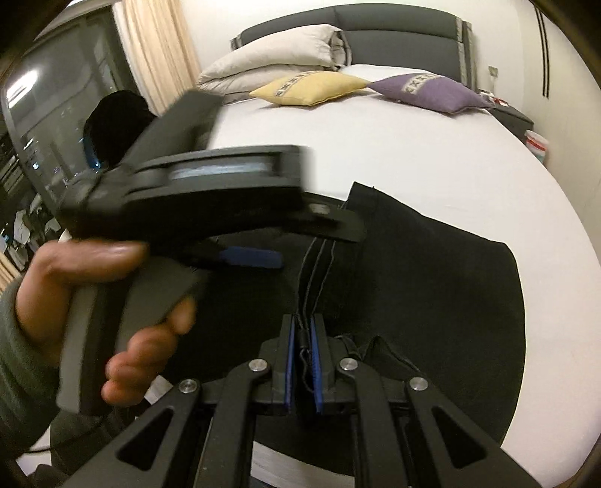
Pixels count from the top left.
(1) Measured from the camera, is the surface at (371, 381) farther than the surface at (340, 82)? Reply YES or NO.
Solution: NO
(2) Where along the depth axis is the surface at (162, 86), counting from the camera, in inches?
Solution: 59.8in
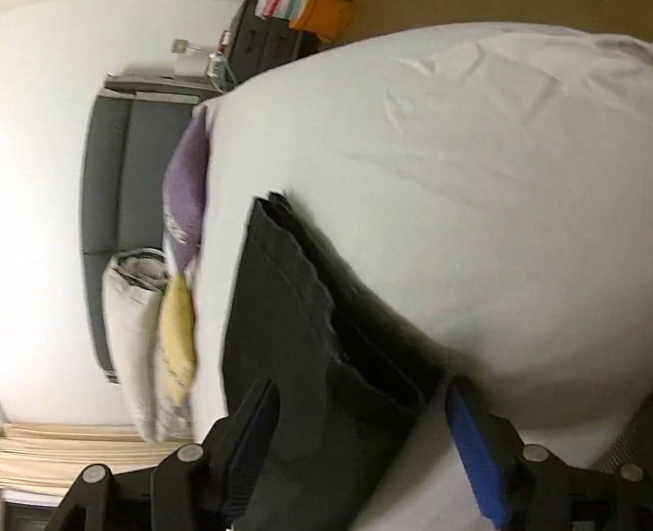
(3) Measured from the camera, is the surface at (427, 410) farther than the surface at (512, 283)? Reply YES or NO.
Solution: YES
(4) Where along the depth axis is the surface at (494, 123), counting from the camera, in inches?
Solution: 4.7in
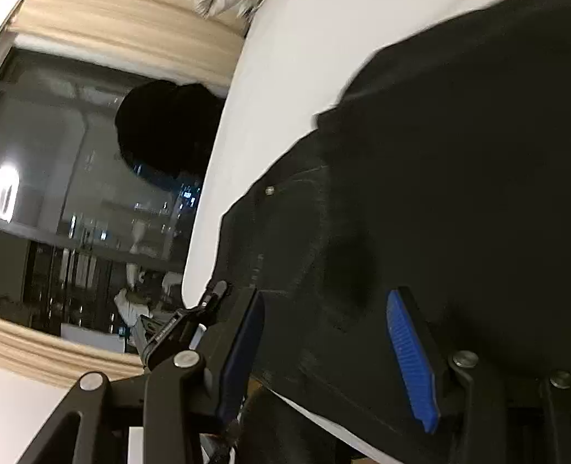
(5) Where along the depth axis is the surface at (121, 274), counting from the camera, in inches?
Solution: 112.2in
